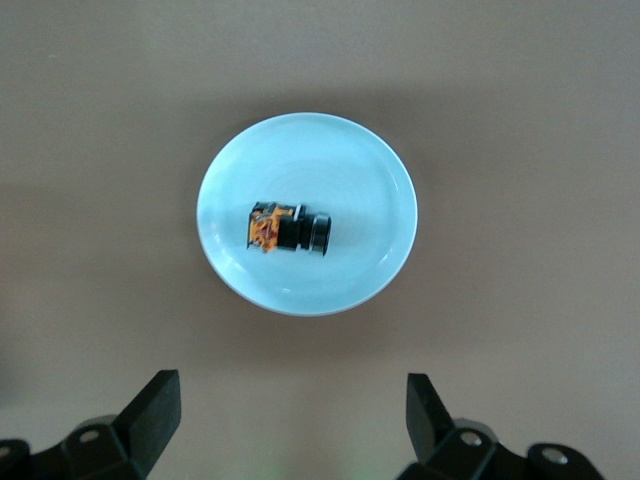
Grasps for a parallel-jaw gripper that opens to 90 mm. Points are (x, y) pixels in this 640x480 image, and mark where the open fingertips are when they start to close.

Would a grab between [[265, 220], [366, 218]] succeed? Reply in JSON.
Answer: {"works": false, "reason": "too_narrow"}

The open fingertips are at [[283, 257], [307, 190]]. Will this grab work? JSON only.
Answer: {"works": true}

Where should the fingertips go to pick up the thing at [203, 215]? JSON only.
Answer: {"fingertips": [[297, 254], [301, 192]]}

